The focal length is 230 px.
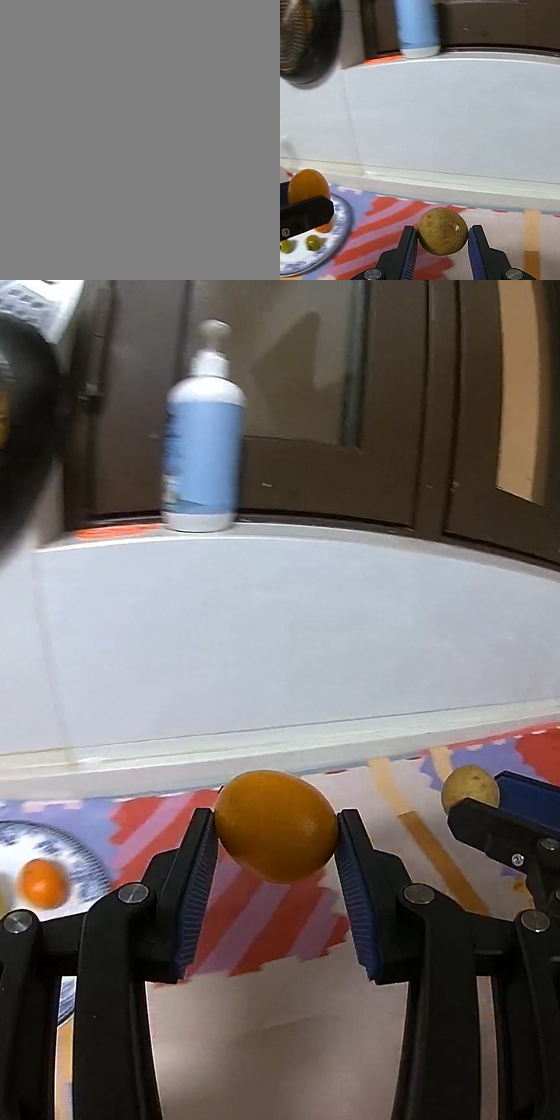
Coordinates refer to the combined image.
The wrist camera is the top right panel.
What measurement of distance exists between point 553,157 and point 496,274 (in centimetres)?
28.0

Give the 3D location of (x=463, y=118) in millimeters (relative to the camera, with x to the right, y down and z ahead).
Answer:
(63, -33, 323)

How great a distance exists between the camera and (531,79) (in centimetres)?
26.4

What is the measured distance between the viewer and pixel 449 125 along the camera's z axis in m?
0.34

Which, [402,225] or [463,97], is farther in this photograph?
[402,225]

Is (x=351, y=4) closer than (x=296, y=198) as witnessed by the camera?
No

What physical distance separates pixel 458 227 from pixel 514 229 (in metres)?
0.24

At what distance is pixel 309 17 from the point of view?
288 mm

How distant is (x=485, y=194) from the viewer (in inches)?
13.60

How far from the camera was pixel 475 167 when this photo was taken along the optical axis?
0.35m

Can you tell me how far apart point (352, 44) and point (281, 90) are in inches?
8.20

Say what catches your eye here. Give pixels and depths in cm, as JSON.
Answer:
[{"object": "small brownish-yellow round fruit", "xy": [441, 231], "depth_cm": 11.0}]

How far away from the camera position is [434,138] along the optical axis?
0.35m

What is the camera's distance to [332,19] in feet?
1.00

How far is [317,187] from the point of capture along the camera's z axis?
143 mm

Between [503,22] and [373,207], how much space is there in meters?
0.39

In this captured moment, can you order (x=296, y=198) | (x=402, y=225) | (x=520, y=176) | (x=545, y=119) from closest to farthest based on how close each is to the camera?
(x=296, y=198) → (x=545, y=119) → (x=520, y=176) → (x=402, y=225)

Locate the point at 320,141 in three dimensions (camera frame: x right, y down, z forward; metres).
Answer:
(-0.212, -0.002, 0.452)
